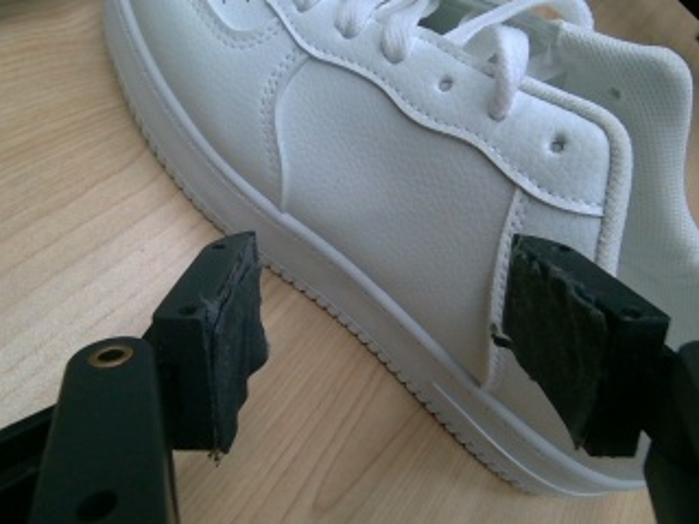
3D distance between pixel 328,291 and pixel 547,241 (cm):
7.6
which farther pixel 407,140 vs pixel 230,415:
pixel 407,140
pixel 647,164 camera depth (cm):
14.2
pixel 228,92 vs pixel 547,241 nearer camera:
pixel 547,241
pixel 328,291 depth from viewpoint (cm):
16.2
